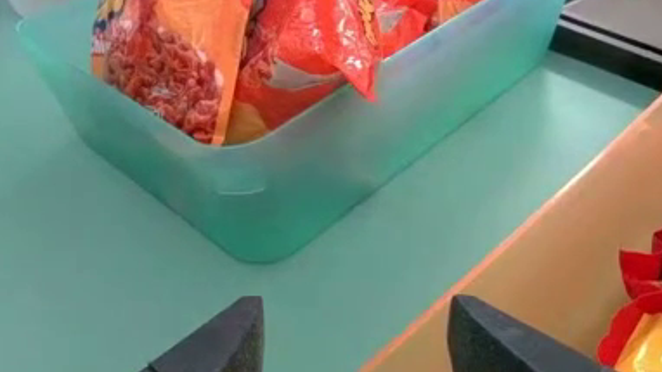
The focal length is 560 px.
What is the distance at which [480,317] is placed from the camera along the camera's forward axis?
9.2 centimetres

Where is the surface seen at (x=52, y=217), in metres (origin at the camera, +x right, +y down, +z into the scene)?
(-0.127, 0.014, 0.254)

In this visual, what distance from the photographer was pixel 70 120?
0.311 meters

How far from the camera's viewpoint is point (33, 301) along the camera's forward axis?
0.214 metres

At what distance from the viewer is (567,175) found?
26.9 centimetres

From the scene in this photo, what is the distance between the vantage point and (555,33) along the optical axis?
1.164ft

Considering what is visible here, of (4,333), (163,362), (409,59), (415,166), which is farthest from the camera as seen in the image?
(415,166)

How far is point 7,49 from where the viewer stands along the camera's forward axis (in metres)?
0.398

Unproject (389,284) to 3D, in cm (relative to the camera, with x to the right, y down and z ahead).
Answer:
(2.2, 3.8, 21.7)

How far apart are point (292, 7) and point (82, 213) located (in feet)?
0.432

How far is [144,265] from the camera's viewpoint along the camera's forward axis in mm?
226

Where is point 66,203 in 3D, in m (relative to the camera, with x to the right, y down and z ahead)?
(-0.124, 0.008, 0.261)

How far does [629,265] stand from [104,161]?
0.792 feet

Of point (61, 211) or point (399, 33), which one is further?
point (399, 33)

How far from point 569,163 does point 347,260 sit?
124mm

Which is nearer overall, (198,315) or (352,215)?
(198,315)

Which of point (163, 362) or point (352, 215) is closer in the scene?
point (163, 362)

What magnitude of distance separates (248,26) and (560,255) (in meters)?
0.149

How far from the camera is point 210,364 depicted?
0.075 meters

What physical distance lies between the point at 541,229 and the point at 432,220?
3.29 inches

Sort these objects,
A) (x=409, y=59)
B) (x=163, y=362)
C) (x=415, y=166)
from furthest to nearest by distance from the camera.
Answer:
(x=415, y=166) → (x=409, y=59) → (x=163, y=362)

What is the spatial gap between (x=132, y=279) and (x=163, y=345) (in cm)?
3.6

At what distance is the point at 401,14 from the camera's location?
1.034 ft
